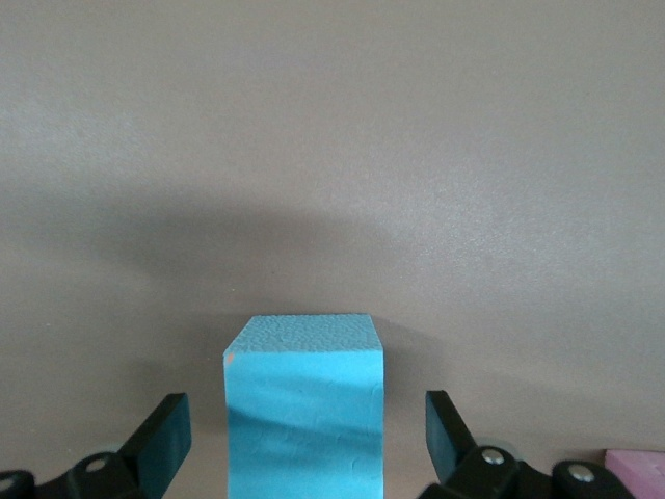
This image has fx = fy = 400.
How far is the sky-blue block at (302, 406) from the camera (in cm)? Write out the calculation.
Actual size ≈ 5.5 cm
Opposite edges: (227, 406), (382, 406)
Size in pixels = 382 − 227 = 155 px
Distance = focal length × actual size / size in pixels = 400 × 5.5 / 155 = 14.2 cm
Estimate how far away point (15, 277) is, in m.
0.200
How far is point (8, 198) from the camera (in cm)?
19.8
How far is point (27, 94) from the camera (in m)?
0.194
